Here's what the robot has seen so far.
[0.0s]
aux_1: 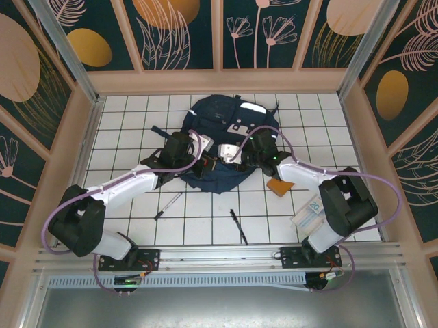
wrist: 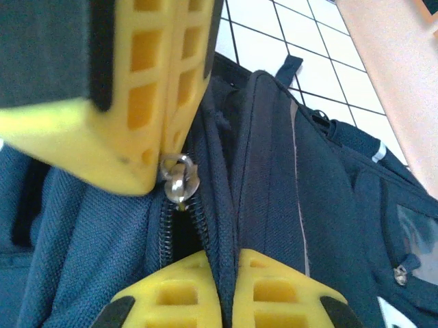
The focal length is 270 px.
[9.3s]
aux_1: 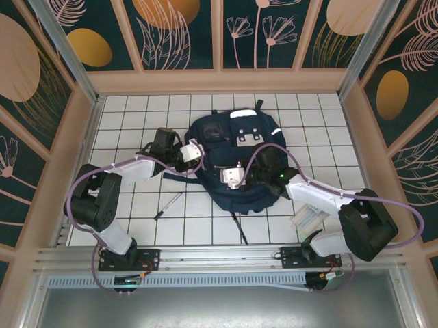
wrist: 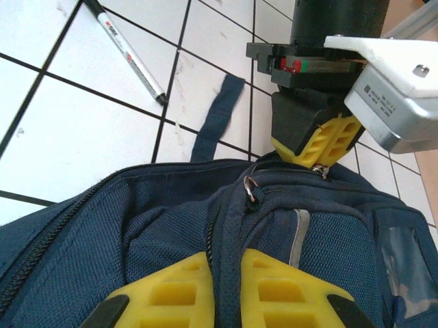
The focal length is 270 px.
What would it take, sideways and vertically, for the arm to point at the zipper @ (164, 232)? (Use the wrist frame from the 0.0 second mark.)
I'd say 0.018 m to the left and 0.019 m up.
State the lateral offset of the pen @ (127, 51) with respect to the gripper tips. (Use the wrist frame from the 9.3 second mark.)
Close to 0.089 m to the left.
